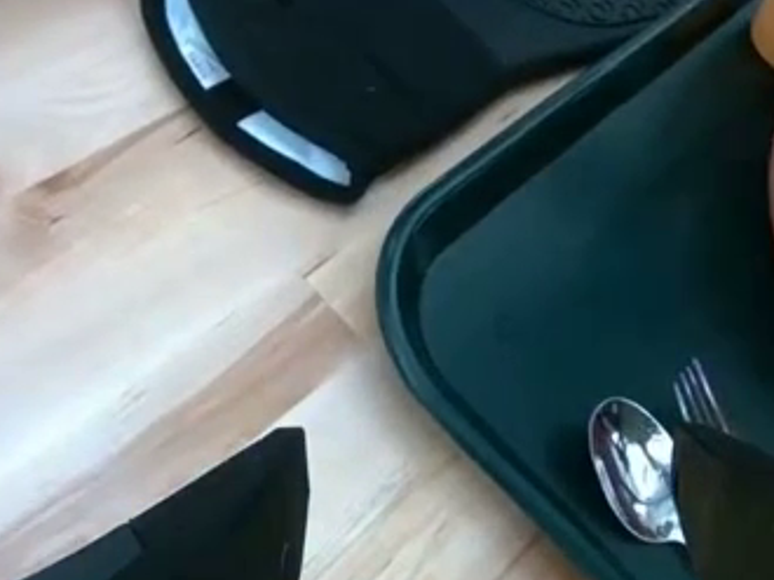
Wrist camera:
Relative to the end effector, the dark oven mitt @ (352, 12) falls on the left.
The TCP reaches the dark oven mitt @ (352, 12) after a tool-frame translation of 42 mm to the left, 72 mm up and 275 mm forward.
